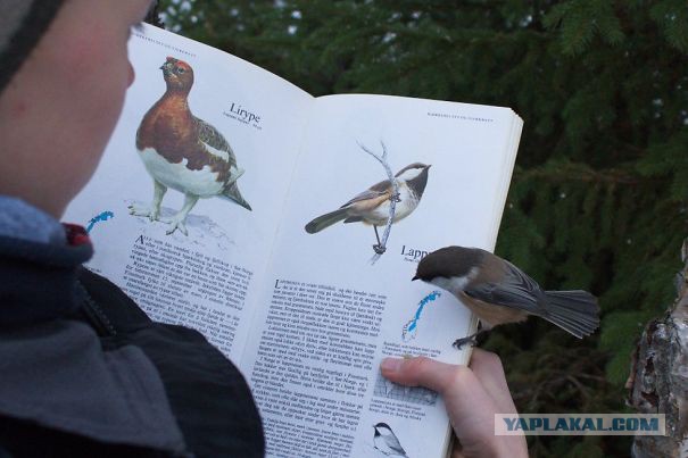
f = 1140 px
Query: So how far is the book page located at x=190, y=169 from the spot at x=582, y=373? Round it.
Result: The direct distance between the book page located at x=190, y=169 and the spot at x=582, y=373 works out to 0.44 metres.
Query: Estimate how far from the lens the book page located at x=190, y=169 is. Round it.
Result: The estimated depth of the book page located at x=190, y=169 from the camera is 0.78 metres.
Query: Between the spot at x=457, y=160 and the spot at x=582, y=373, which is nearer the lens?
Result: Of the spot at x=582, y=373 and the spot at x=457, y=160, the one in front from the camera's view is the spot at x=457, y=160.
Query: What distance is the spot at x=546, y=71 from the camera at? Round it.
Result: The camera sees the spot at x=546, y=71 at a depth of 1.06 metres.
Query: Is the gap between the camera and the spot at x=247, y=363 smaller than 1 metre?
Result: yes
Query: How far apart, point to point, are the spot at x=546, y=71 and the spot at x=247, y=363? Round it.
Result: The 3D distance between the spot at x=546, y=71 and the spot at x=247, y=363 comes to 0.45 metres.
